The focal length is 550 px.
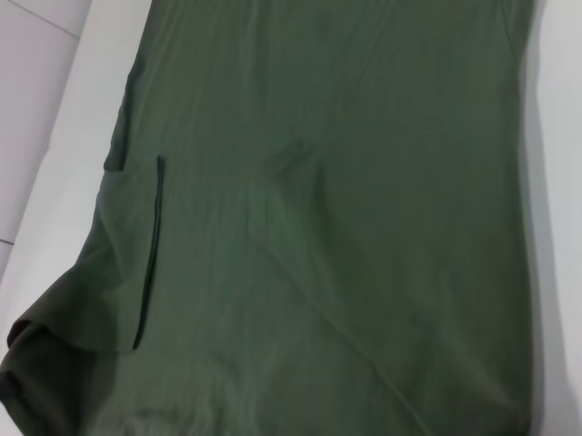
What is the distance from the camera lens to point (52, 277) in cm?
65.1

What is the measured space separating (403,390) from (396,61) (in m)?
0.180

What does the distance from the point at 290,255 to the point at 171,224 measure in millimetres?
160

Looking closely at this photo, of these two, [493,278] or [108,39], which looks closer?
[493,278]

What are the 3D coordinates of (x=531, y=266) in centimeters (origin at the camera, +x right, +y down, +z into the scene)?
(10.4, 2.0, 24.4)

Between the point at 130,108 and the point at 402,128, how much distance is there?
415 millimetres

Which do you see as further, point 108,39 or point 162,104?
point 108,39

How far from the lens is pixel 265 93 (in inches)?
16.30

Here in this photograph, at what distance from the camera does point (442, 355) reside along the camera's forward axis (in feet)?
0.811

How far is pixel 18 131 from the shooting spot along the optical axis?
90.6cm

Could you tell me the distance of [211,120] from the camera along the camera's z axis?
0.467 metres

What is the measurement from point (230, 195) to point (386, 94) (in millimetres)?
144

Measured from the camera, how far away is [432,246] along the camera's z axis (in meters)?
0.269

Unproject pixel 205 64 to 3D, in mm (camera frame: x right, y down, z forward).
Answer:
(-85, -146, 517)

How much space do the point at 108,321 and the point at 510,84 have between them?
1.204 ft

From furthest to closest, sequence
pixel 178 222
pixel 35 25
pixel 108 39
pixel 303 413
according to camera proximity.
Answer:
pixel 35 25 → pixel 108 39 → pixel 178 222 → pixel 303 413

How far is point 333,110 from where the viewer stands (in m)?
0.345

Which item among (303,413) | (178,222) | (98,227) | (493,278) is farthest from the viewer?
(98,227)

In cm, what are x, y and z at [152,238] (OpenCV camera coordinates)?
(-12.2, 1.5, 47.1)

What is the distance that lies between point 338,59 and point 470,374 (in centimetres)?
21.3

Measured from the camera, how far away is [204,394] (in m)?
0.358

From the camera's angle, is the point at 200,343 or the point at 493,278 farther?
the point at 200,343

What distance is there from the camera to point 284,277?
0.333m
